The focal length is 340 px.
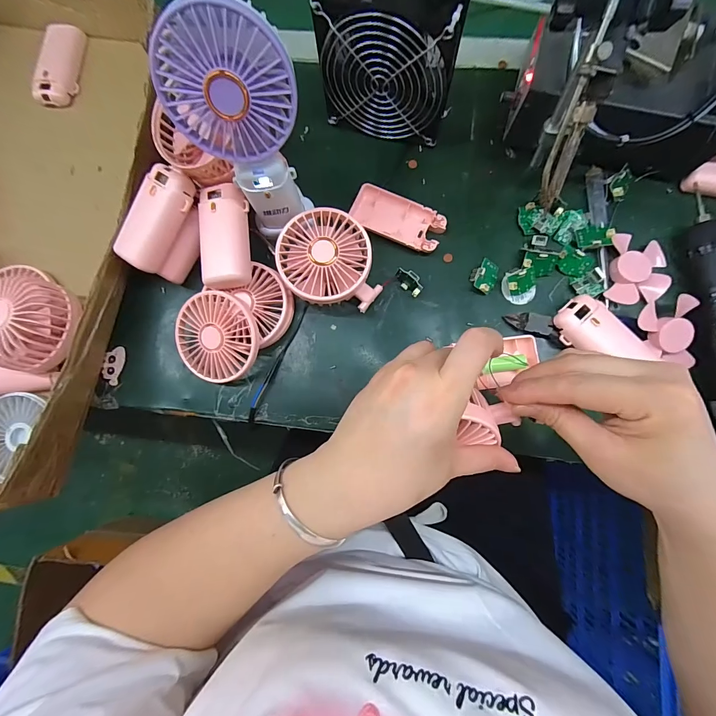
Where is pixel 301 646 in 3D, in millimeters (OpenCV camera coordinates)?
(-32, 164, 194)

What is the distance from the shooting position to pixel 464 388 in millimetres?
198

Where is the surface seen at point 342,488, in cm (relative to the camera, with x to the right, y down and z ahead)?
(-0.9, 7.6, 20.0)

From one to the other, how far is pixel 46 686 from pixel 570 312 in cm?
44.2

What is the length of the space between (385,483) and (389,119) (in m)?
0.340

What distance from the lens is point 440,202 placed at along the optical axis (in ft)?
1.181

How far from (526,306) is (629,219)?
0.139 metres

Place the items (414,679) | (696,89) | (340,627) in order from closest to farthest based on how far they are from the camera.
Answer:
(414,679)
(340,627)
(696,89)

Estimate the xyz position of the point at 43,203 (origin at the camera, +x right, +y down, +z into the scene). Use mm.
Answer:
(-441, -217, 480)

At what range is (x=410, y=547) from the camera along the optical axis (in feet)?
1.152

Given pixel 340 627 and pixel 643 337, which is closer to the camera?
pixel 340 627

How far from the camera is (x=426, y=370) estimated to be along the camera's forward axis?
207mm

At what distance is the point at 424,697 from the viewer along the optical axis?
0.588 feet

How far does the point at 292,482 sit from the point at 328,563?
14.4 cm

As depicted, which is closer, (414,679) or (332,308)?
(414,679)

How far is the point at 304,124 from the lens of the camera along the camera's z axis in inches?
14.90

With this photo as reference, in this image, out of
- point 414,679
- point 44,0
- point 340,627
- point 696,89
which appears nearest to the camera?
point 414,679

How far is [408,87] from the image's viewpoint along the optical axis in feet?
1.022

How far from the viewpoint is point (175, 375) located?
14.03 inches

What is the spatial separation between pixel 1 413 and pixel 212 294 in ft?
0.810

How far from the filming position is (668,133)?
11.22 inches

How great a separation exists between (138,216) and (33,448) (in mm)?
226

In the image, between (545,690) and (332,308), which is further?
(332,308)
